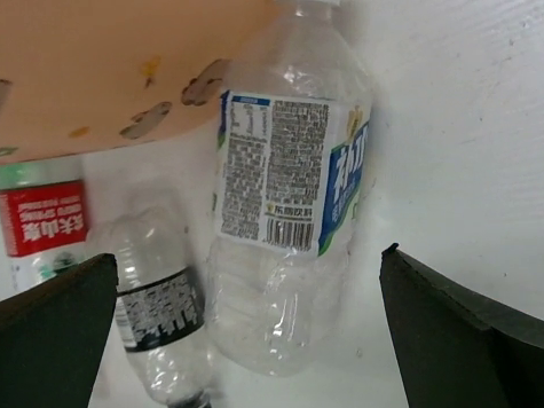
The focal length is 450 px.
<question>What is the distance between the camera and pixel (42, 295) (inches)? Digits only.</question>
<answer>4.1</answer>
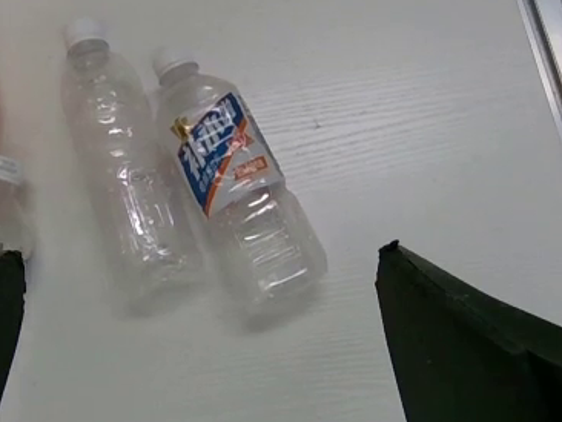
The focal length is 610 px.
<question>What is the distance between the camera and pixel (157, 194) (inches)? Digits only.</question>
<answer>17.8</answer>
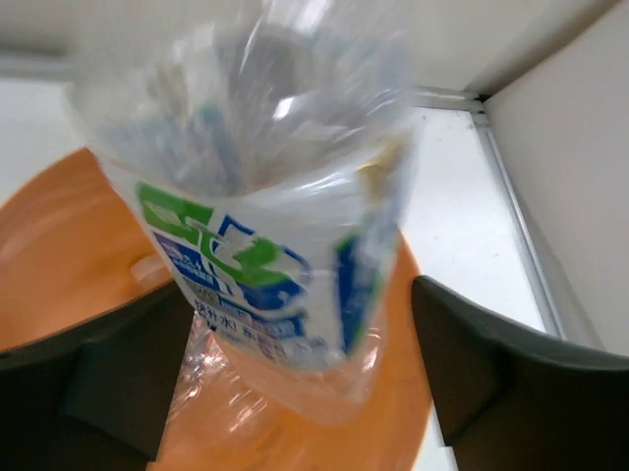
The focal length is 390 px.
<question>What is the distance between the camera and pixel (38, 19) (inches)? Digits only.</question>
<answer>16.6</answer>
